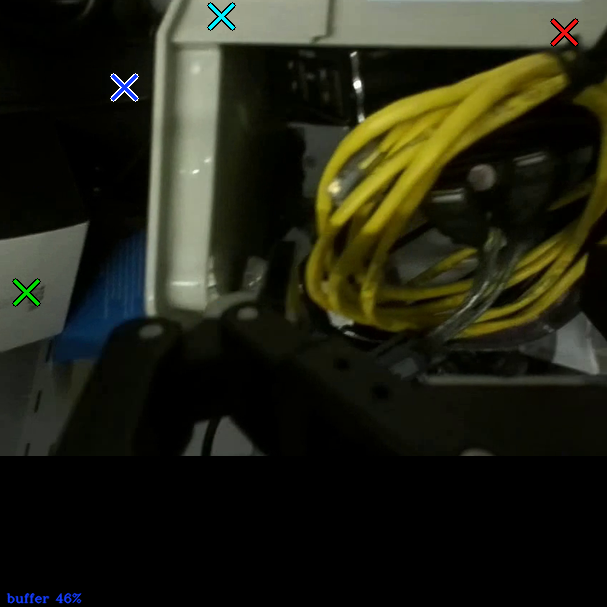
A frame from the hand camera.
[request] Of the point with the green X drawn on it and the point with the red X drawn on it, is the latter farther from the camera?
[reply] no
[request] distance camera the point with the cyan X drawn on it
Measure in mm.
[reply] around 161 mm
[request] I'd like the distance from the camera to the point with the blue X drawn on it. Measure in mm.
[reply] around 289 mm
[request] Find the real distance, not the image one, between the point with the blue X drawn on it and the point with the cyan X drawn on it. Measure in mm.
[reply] around 145 mm
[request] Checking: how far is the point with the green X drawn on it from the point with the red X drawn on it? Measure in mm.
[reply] around 266 mm
